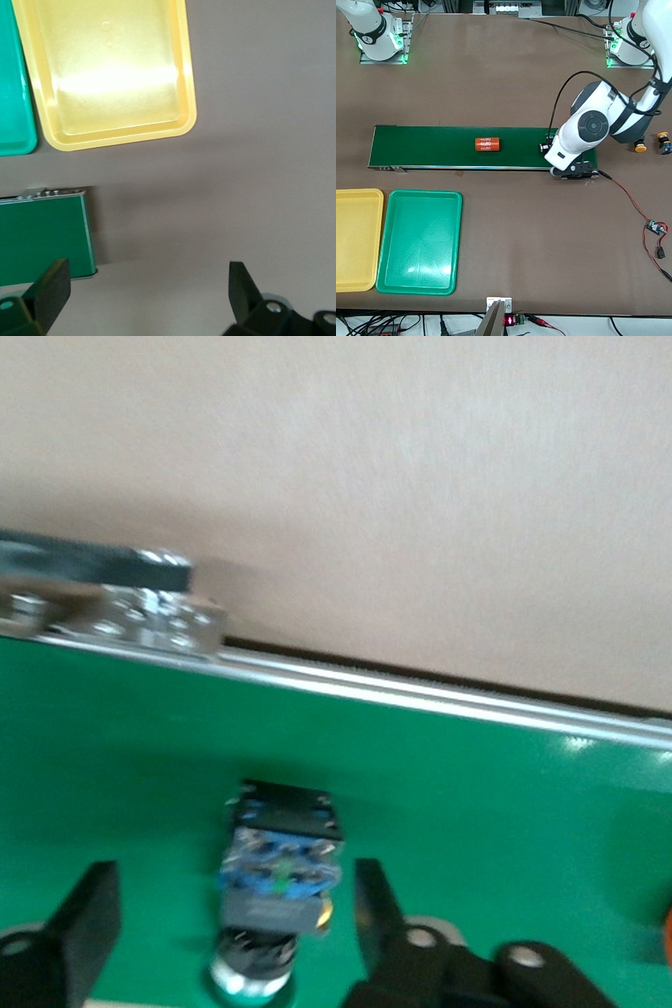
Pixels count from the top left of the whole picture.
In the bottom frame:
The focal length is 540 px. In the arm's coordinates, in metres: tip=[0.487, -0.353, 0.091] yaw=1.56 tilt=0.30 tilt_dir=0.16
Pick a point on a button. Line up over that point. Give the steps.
Button: pixel (281, 861)
Where the gripper would land: (237, 870)
Gap right in the picture ≈ 0.014 m
Gap up in the picture ≈ 0.002 m
Picture right, in the arm's axes = (cos(yaw), sin(yaw)) = (cos(1.56), sin(1.56)) = (0.011, 1.000)
Picture up, in the arm's axes = (-sin(yaw), cos(yaw)) = (-1.000, 0.011)
Move = gap right × picture right + gap up × picture up = 0.014 × (0.011, 1.000) + 0.002 × (-1.000, 0.011) = (-0.002, 0.014) m
Goal = tip + move = (0.487, -0.353) + (-0.002, 0.014) = (0.485, -0.339) m
Length of the move = √((-0.002)² + 0.014²) = 0.014 m
Lined up before the move (within 0.02 m)? 0.014 < 0.02, so yes
